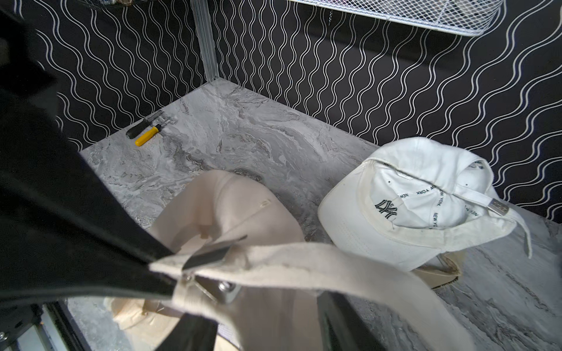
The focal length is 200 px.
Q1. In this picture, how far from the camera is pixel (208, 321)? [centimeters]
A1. Depth: 7 centimeters.

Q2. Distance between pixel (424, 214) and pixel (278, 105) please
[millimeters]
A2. Best guess: 533 millimeters.

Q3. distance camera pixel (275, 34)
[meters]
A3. Looks like 0.63 meters.

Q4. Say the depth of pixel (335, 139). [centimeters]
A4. The camera is 61 centimeters from pixel (335, 139).

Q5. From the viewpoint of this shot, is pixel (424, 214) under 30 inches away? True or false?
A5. true

